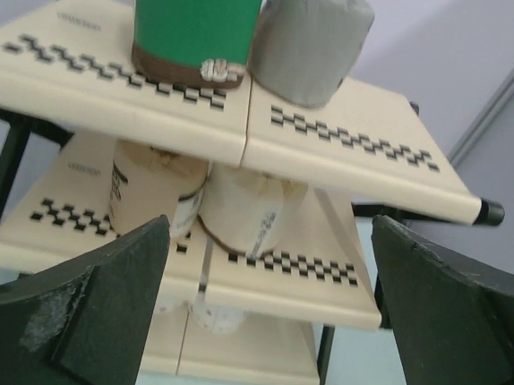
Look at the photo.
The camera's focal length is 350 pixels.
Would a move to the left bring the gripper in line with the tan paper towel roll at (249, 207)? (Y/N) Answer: Y.
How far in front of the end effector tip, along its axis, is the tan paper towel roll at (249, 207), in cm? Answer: About 15.4 cm.
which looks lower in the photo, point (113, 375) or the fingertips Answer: Point (113, 375).
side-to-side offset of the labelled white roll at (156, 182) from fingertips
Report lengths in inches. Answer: Left: 4.9 in.
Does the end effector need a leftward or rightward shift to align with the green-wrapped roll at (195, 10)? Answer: Left.
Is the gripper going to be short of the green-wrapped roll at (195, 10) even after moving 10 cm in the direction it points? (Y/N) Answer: Y.
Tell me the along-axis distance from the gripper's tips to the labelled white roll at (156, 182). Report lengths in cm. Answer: About 15.9 cm.
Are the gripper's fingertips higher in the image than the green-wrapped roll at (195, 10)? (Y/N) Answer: N.
